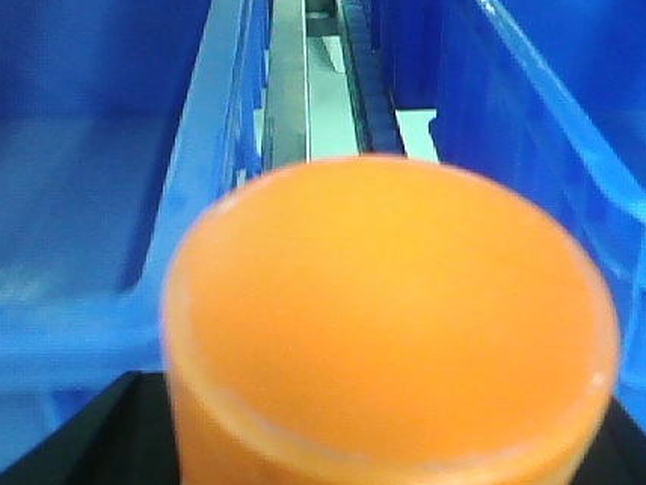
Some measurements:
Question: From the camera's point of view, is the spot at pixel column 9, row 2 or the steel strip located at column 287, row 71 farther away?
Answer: steel strip located at column 287, row 71

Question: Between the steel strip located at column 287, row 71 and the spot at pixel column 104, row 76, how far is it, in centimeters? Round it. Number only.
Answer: 18

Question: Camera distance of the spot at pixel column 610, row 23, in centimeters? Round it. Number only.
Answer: 62

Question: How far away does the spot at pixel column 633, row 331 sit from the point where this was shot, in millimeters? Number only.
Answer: 276

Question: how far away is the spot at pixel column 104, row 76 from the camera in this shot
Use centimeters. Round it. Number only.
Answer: 63

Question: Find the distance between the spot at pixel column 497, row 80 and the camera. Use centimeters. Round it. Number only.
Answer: 41

